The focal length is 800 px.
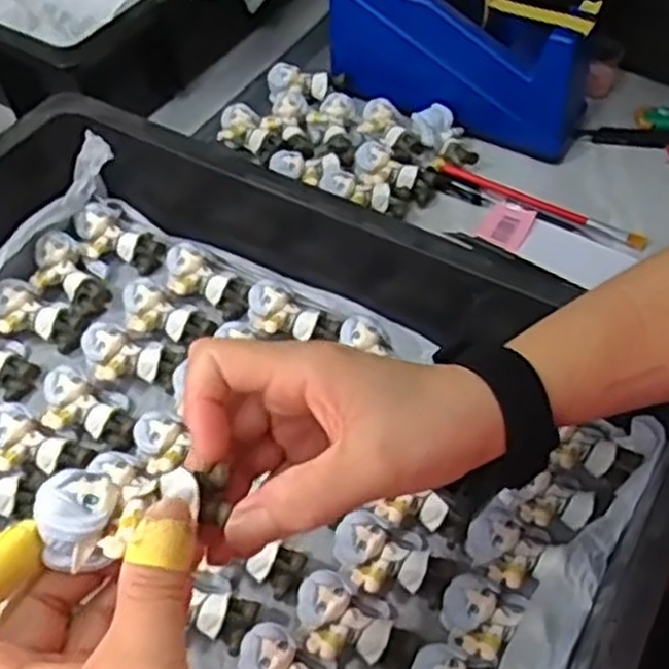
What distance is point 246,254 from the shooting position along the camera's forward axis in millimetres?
543

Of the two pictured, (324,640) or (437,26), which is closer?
(324,640)

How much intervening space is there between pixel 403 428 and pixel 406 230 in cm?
19.1

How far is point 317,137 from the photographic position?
632 millimetres

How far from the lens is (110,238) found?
55.6cm

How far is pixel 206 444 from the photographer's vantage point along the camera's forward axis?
0.967 feet

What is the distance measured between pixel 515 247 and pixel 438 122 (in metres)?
0.127

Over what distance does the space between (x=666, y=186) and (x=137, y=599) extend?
48.0 cm

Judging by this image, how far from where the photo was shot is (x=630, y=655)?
301mm

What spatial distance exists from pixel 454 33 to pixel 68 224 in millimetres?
298

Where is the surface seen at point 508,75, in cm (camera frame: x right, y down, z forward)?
(12.6, -18.5, 57.3)

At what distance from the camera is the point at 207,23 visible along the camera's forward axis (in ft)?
2.316

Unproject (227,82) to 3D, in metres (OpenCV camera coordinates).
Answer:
(-0.089, -0.214, 0.705)

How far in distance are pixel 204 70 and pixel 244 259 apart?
0.271 meters

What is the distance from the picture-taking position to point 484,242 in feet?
1.792

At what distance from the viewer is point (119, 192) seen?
568mm

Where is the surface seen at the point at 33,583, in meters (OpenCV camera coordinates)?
(-0.097, 0.081, 0.270)

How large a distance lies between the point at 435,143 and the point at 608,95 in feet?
0.497

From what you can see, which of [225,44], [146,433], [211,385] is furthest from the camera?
[225,44]

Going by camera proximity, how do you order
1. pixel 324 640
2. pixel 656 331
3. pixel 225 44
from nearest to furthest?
pixel 656 331 < pixel 324 640 < pixel 225 44

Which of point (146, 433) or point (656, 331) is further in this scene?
point (146, 433)

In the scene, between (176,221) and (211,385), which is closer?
(211,385)

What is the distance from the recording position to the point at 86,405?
0.472 meters
